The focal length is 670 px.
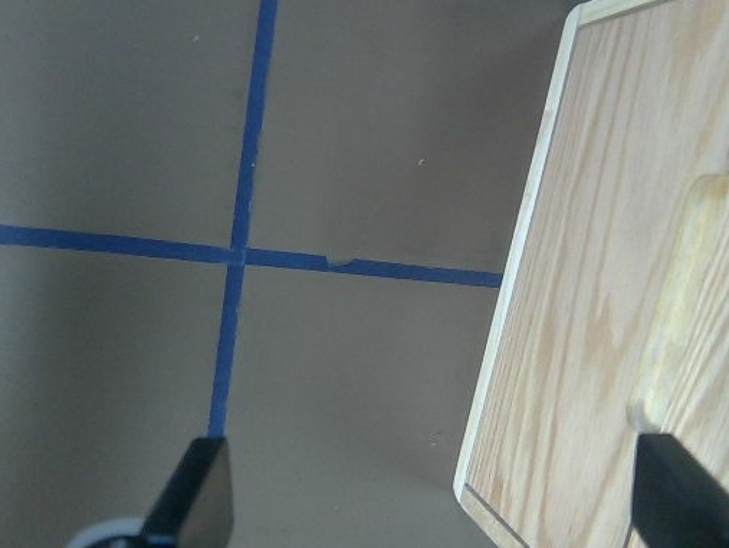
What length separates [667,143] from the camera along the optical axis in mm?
329

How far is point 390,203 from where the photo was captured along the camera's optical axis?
0.42m

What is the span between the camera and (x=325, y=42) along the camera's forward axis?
1.287 ft

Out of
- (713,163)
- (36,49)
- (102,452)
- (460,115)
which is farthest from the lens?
(460,115)

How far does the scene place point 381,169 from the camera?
414mm

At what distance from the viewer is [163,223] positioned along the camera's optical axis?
38.3 cm

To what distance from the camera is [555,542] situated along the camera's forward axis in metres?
0.35

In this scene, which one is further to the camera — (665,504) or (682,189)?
(682,189)

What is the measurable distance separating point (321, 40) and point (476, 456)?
0.916 feet

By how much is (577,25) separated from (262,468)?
341mm

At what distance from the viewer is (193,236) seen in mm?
388

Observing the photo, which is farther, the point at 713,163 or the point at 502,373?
the point at 502,373

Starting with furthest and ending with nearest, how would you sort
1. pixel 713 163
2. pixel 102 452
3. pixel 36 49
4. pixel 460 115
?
pixel 460 115 > pixel 102 452 > pixel 36 49 > pixel 713 163

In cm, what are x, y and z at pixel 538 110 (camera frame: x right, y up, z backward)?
(11.4, 10.7, -43.9)

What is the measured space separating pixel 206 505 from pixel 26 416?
0.985ft

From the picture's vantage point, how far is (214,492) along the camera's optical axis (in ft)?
0.43

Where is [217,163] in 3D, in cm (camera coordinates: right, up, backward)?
(-8.3, 6.3, -38.6)

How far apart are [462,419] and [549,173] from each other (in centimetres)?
17.5

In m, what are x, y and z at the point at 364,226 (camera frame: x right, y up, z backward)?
(0.000, 0.029, -0.417)

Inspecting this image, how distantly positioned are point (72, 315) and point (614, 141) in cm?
31.4

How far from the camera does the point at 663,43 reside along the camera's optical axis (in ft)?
1.13

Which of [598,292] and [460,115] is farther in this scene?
[460,115]

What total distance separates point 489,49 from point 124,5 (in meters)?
0.21
